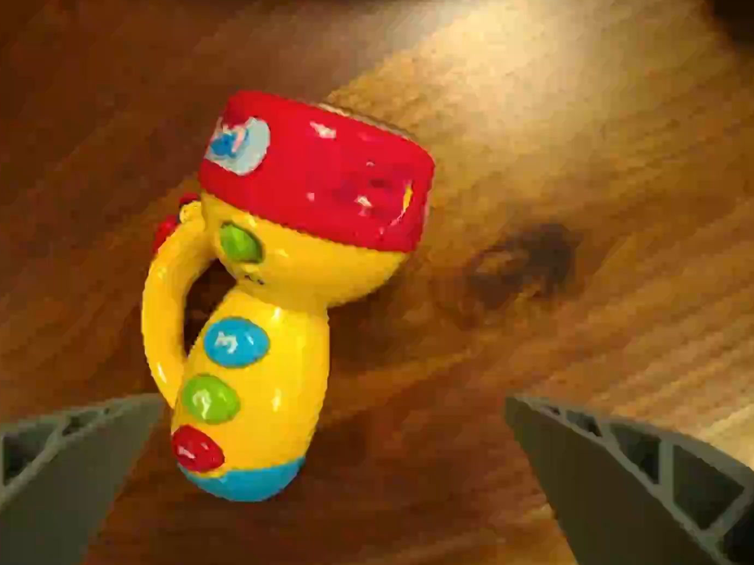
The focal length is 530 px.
Prompt: Quick check: the flashlight toy located at x=276, y=292 wider than 200 millimetres? Yes or no?
Response: no

Prompt: Please report the distance between the lens and the flashlight toy located at x=276, y=292. (Unit: millimetres) Leave out the unit.
Response: 169

